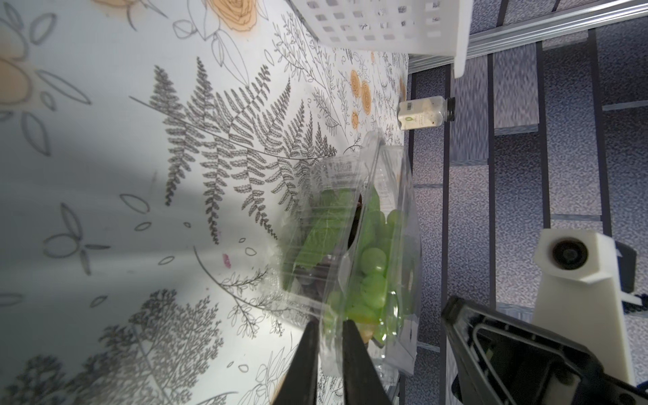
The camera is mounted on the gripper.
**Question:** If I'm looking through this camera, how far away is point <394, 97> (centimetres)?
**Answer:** 44.7 centimetres

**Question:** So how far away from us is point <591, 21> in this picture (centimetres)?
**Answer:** 46.7 centimetres

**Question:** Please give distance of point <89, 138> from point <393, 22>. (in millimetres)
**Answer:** 156 millimetres

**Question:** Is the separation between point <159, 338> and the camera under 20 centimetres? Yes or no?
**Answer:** yes

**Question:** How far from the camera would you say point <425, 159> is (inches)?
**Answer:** 23.2 inches

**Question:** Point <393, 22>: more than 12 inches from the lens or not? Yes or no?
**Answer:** no

